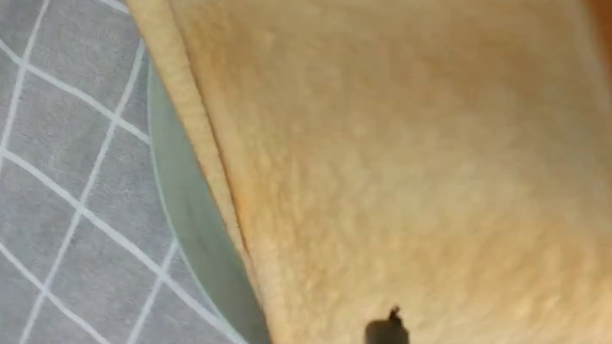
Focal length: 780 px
Which is further off, the point at (x=88, y=203) or the point at (x=488, y=103)?
Answer:
The point at (x=88, y=203)
How far does the camera sit from the point at (x=604, y=10) (centimetres)?
Answer:
16.3 centimetres
Checking: how far is the point at (x=455, y=53) from my camera right now (centimetres)?
Answer:
17.4 centimetres
